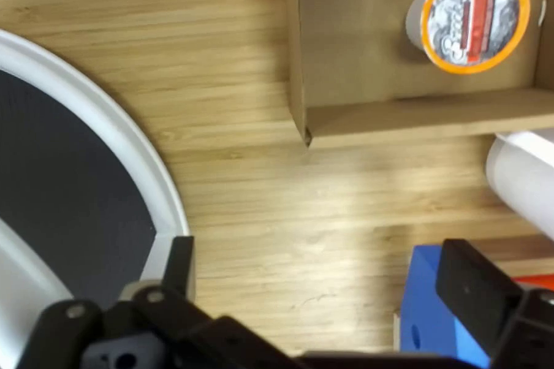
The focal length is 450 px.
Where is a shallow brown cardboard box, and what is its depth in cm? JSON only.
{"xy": [373, 95], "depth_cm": 27.3}
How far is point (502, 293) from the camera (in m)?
0.125
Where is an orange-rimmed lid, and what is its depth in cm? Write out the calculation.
Location: (477, 5)
Edge pixels: (420, 24), (527, 24)
Apparent span = 527 − 420 = 107 px
Actual span ≈ 4.9 cm
Depth = focal length × actual span / apparent span = 450 × 4.9 / 107 = 20.6 cm
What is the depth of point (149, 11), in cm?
25.8
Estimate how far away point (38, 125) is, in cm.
25.7
